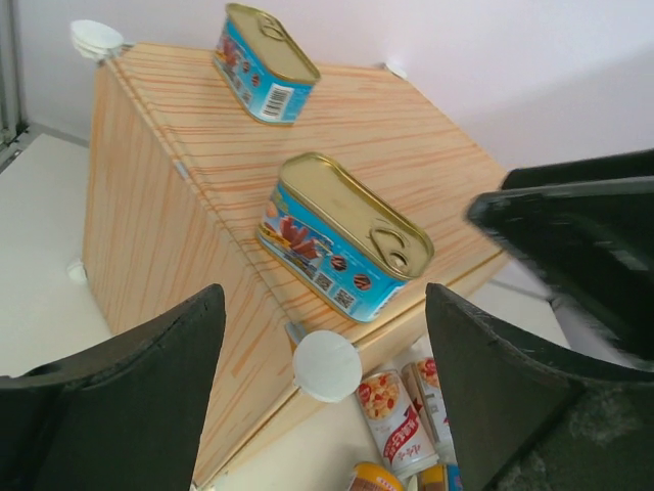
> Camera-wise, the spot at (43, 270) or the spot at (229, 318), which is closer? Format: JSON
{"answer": "spot at (229, 318)"}
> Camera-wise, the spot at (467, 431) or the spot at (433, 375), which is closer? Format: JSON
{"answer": "spot at (467, 431)"}
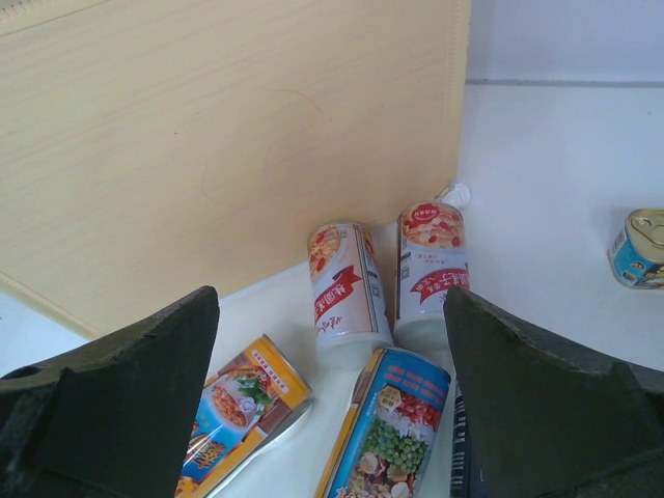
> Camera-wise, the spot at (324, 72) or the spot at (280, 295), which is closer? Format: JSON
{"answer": "spot at (324, 72)"}
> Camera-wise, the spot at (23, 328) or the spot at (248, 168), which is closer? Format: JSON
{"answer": "spot at (248, 168)"}
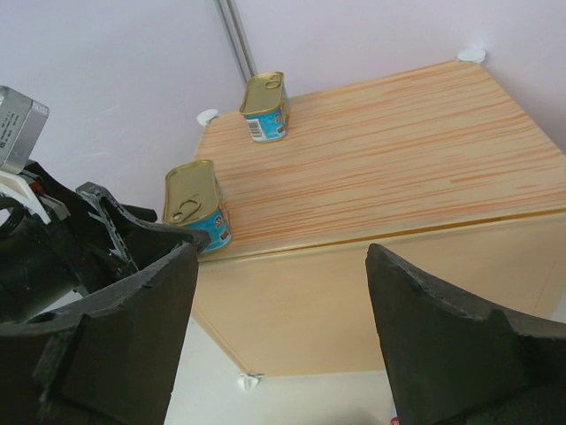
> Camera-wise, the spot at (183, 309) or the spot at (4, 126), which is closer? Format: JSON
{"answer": "spot at (183, 309)"}
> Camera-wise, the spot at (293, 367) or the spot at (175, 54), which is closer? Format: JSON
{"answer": "spot at (293, 367)"}
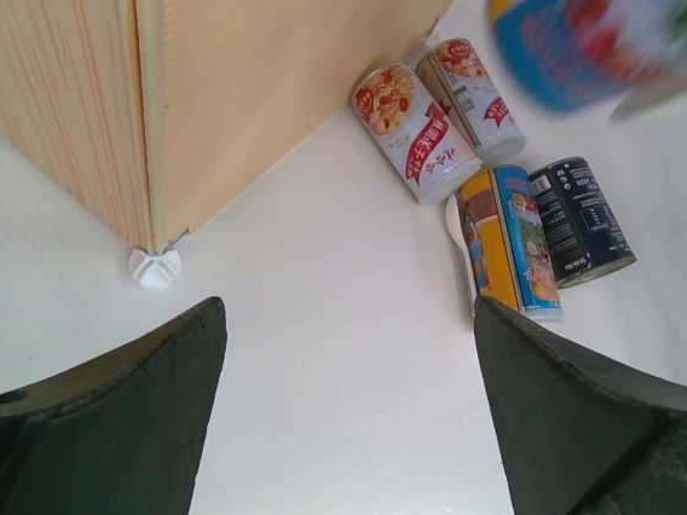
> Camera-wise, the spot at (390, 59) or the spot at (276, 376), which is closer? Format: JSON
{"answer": "spot at (276, 376)"}
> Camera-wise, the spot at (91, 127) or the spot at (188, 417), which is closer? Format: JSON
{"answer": "spot at (188, 417)"}
